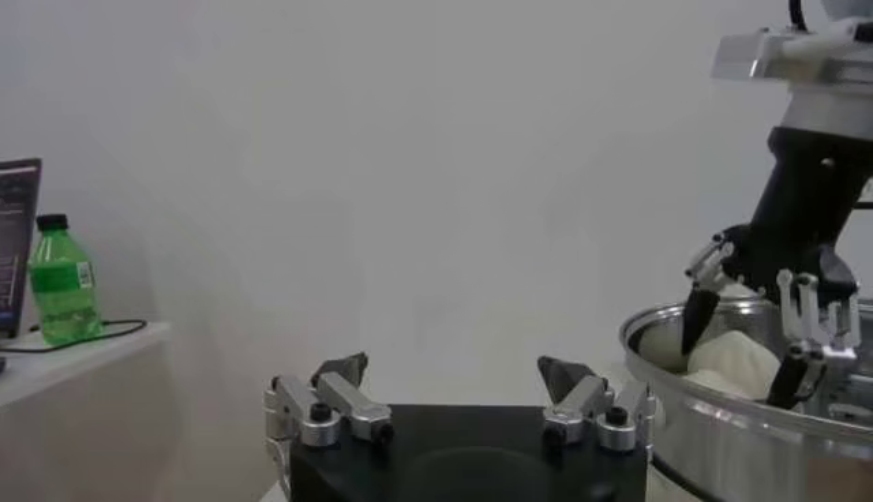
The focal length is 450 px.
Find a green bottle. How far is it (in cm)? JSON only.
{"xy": [62, 281], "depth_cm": 57.1}
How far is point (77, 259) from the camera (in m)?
0.581
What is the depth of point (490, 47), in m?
0.614
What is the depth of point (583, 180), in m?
0.618
